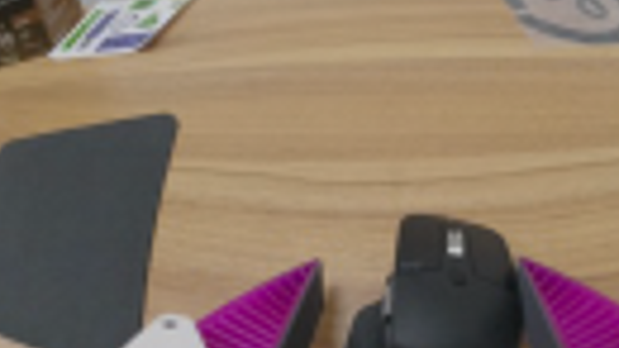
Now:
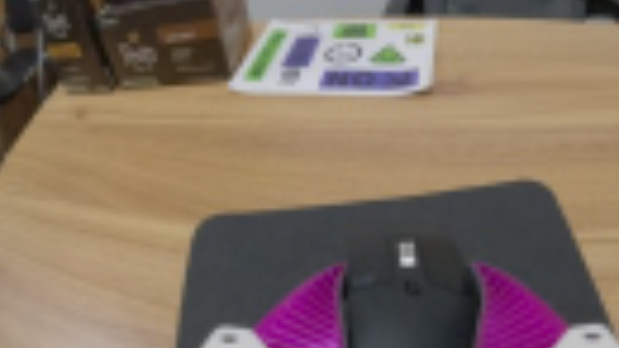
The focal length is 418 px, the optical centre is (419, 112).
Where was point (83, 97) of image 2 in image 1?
out of view
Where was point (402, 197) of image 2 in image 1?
[86, 127]
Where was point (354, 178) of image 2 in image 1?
[73, 115]
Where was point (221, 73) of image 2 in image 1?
[47, 47]
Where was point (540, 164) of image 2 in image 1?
[187, 100]
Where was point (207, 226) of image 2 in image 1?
[2, 149]
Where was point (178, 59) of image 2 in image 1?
[24, 39]
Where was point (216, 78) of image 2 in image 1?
[45, 51]
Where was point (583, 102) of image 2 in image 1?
[273, 44]
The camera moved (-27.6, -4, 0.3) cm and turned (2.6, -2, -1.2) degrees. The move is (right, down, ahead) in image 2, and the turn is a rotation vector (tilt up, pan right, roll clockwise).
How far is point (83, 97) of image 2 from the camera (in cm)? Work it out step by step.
In image 1: out of view, so can't triangulate
Depth by eye ≈ 38.1 cm
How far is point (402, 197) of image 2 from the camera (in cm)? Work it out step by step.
In image 1: (86, 127)
Lens distortion: too large to triangulate
Depth by eye ≈ 28.7 cm
